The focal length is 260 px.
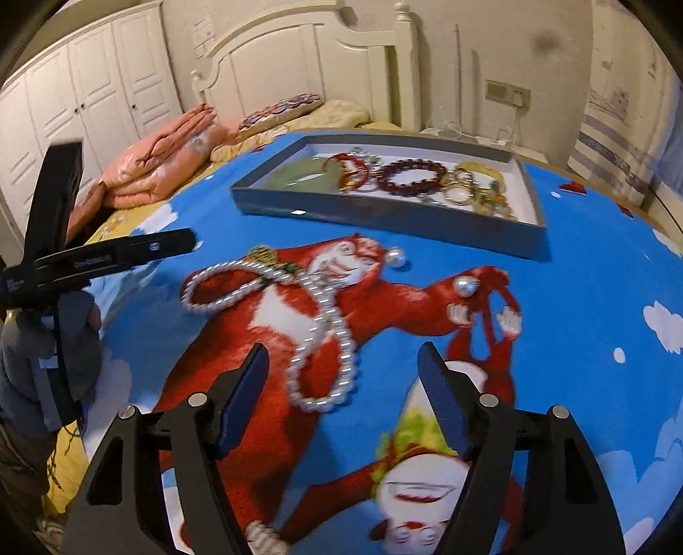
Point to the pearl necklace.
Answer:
(325, 325)

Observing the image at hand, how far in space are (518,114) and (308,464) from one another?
1.136 meters

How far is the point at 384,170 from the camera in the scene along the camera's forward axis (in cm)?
26.6

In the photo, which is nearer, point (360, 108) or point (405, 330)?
point (405, 330)

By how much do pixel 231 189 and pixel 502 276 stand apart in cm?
25.9

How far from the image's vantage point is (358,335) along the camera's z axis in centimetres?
14.8

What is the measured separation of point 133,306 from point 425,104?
44.82 inches

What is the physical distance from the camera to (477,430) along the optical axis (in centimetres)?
6.3

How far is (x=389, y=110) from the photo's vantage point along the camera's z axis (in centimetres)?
92.4

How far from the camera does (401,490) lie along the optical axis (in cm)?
8.8

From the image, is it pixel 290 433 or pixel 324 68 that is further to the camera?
pixel 324 68

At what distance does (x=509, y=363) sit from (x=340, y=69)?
1.235 meters

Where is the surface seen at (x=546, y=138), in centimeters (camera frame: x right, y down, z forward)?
(76.9, -54.8, 66.0)

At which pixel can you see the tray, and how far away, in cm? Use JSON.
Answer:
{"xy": [384, 220], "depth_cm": 20.2}

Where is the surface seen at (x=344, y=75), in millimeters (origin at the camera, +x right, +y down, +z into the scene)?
(5, -901, 888)

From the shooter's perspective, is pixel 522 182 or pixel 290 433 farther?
pixel 522 182

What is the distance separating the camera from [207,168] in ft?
3.201

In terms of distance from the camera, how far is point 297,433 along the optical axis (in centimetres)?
11.3

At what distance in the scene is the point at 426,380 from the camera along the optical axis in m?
0.102
